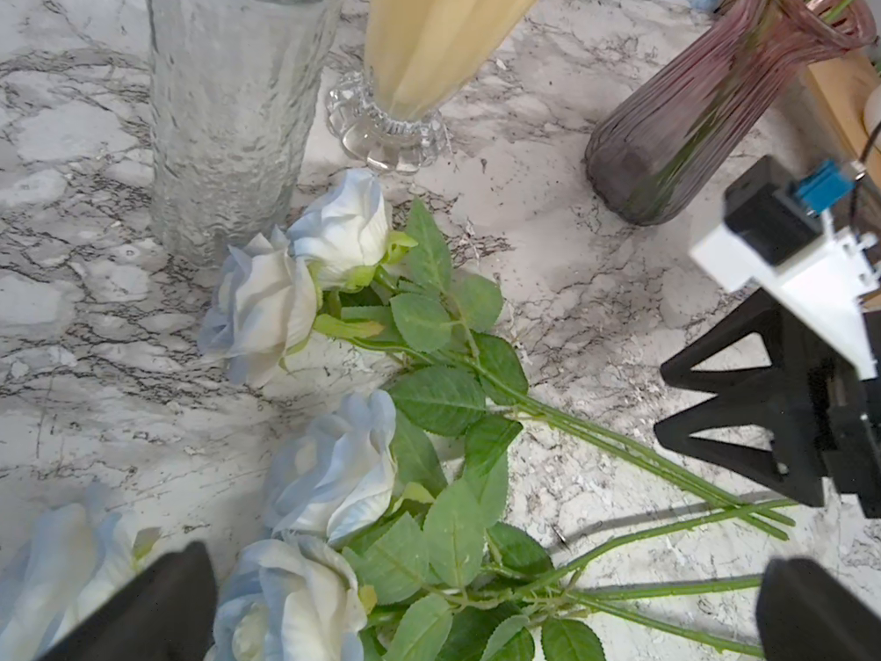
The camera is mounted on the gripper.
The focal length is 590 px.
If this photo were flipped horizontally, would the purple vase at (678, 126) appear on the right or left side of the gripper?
Left
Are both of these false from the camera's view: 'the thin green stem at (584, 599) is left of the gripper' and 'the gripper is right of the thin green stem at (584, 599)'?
Yes
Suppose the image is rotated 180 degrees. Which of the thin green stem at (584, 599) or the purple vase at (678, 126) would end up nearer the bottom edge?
The purple vase
